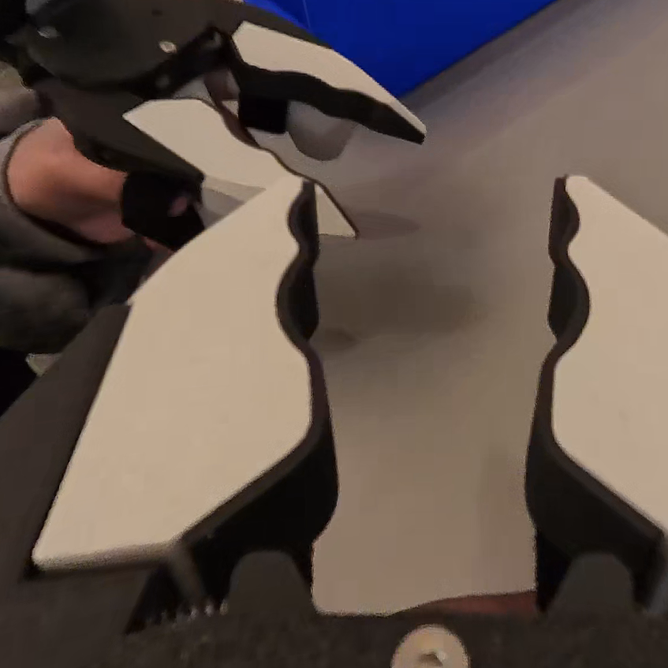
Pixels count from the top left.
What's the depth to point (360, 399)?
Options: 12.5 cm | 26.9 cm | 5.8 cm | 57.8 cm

26.9 cm

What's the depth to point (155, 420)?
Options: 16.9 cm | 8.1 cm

8.1 cm

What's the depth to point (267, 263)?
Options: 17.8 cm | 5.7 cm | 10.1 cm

10.1 cm

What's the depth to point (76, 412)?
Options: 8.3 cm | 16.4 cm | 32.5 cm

8.3 cm

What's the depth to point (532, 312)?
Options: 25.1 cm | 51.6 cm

25.1 cm

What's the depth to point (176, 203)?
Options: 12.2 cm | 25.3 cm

25.3 cm

